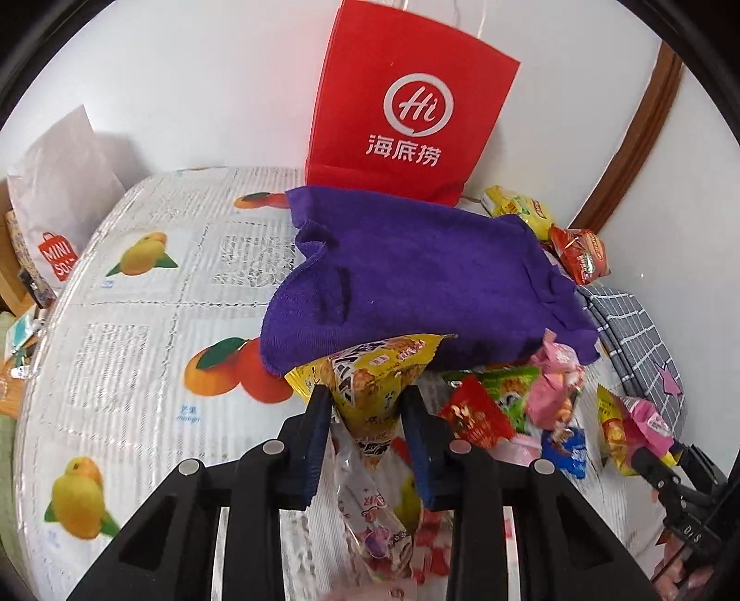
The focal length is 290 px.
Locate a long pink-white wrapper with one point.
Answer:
[370,518]

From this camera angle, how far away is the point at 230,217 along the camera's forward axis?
287 millimetres

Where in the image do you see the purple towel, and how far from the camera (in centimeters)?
(416, 277), 28.1 centimeters

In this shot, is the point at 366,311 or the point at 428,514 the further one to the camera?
the point at 366,311

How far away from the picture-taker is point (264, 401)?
0.578ft

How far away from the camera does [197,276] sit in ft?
0.73

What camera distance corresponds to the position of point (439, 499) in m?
0.06

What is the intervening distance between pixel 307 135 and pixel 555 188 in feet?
1.79

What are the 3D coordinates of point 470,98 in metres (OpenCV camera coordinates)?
(0.125, -0.266, 0.245)

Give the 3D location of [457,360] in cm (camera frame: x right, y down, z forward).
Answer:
(7.0, 3.0, 20.9)

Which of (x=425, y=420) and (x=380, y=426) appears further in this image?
(x=380, y=426)

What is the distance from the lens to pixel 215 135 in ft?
1.06

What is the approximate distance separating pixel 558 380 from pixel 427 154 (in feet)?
0.98

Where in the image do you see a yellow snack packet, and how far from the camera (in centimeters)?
(375, 374), 10.5 centimeters

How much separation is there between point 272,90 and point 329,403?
0.42 meters

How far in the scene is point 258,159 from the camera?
1.233ft

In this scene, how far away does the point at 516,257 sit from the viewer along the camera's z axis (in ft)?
1.20

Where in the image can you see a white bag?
(59, 185)

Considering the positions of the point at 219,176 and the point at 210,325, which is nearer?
the point at 210,325

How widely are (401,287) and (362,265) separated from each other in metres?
0.04

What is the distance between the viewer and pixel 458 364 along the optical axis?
8.28 inches
